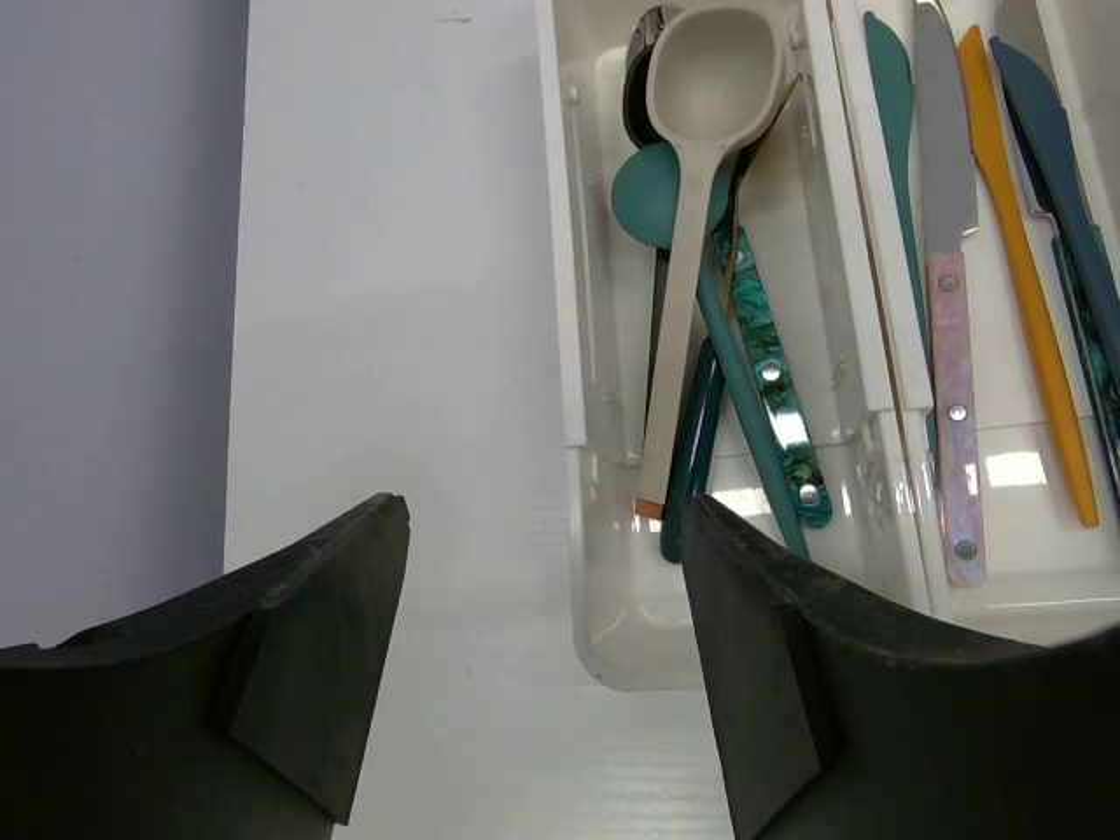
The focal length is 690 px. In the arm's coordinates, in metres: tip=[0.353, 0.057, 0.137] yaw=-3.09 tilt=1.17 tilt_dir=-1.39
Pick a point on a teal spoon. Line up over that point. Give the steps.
Teal spoon: at (648, 184)
Where the gripper would land: (643, 548)
Gap right in the picture ≈ 0.014 m
Gap up in the picture ≈ 0.125 m
Picture right, in the arm's axes = (cos(yaw), sin(yaw)) = (cos(-3.09), sin(-3.09)) = (-0.999, -0.052)
Picture up, in the arm's axes = (-sin(yaw), cos(yaw)) = (0.052, -0.999)
Move = gap right × picture right + gap up × picture up = 0.014 × (-0.999, -0.052) + 0.125 × (0.052, -0.999) = (-0.007, -0.126) m
Target = tip + move = (0.353, 0.057) + (-0.007, -0.126) = (0.346, -0.069) m
Distance to move = √((-0.007)² + (-0.126)²) = 0.126 m
Lined up before the move (within 0.02 m)? 0.126 ≥ 0.02, so no
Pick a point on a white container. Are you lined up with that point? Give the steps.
White container: at (802, 219)
Where the gripper would land: (643, 548)
Gap right in the picture ≈ 0.067 m
Gap up in the picture ≈ 0.122 m
Picture right, in the arm's axes = (cos(yaw), sin(yaw)) = (cos(-3.09), sin(-3.09)) = (-0.999, -0.052)
Picture up, in the arm's axes = (-sin(yaw), cos(yaw)) = (0.052, -0.999)
Move = gap right × picture right + gap up × picture up = 0.067 × (-0.999, -0.052) + 0.122 × (0.052, -0.999) = (-0.061, -0.125) m
Target = tip + move = (0.353, 0.057) + (-0.061, -0.125) = (0.292, -0.068) m
Distance to move = √((-0.061)² + (-0.125)²) = 0.139 m
Lined up (within 0.02 m)? 0.139 ≥ 0.02, so no
